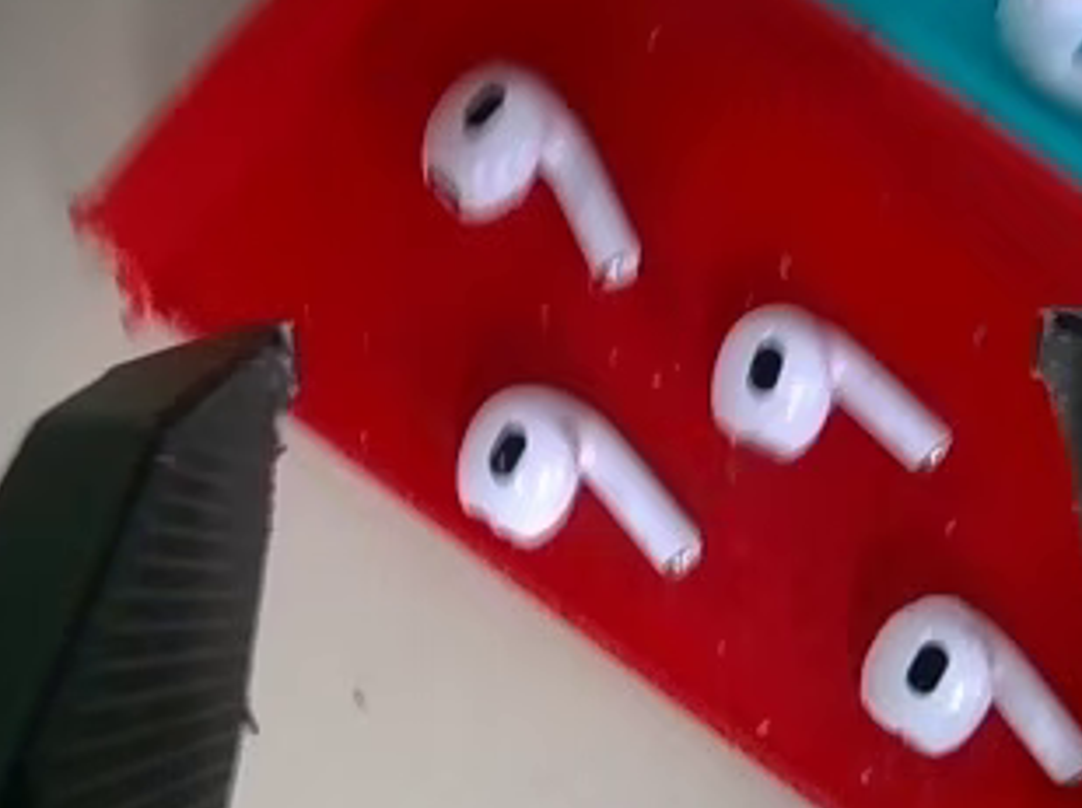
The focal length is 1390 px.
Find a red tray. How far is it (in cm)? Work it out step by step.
Pixel: (348, 127)
Edge pixels: (628, 660), (1007, 148)
Span in the image = sqrt((1007 - 628)**2 + (660 - 148)**2) = 637 px
Actual span ~ 8.0 cm
Distance from the camera = focal length * actual span / span in the image = 1390 * 8.0 / 637 = 17.5 cm
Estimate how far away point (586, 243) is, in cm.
18.4
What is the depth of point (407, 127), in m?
0.186
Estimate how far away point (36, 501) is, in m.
0.072
